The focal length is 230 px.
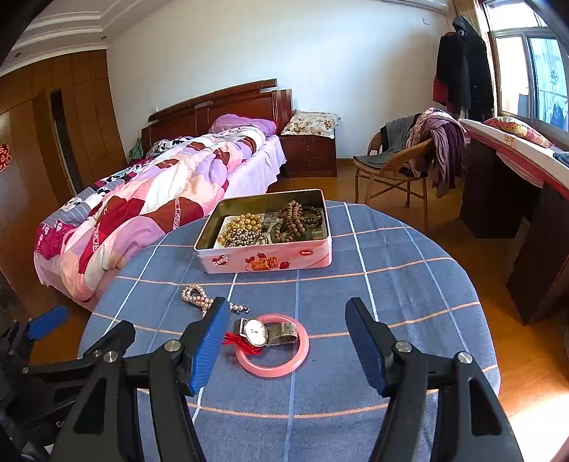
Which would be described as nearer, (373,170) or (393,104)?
(373,170)

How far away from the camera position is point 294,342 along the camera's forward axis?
0.22 meters

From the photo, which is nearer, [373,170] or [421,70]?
[373,170]

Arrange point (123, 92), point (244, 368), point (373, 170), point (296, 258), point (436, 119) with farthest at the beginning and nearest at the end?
point (123, 92) → point (373, 170) → point (436, 119) → point (296, 258) → point (244, 368)

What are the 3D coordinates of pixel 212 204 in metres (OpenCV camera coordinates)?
(-0.293, -0.108, 0.882)

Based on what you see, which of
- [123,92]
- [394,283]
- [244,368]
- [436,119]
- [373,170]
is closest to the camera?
[244,368]

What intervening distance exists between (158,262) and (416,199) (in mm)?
1805

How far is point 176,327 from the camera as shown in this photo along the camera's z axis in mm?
248

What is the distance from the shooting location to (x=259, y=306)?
0.27 meters

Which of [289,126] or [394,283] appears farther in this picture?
[289,126]

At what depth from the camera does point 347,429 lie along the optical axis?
12.8cm

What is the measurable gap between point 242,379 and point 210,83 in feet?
9.31

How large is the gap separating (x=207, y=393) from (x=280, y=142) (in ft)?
7.03

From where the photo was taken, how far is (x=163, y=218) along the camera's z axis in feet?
2.19

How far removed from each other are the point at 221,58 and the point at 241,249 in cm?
268.3

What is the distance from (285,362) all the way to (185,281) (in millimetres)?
205

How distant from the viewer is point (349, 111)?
206.6cm

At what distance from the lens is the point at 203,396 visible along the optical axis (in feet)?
0.55

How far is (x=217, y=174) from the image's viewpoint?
39.39 inches

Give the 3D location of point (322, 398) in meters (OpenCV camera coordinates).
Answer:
(0.034, 0.150, 0.160)

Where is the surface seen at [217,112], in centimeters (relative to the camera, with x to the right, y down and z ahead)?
(-73.6, -130.5, 215.7)

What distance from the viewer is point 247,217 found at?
410 millimetres

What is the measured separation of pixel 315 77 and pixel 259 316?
2425 mm
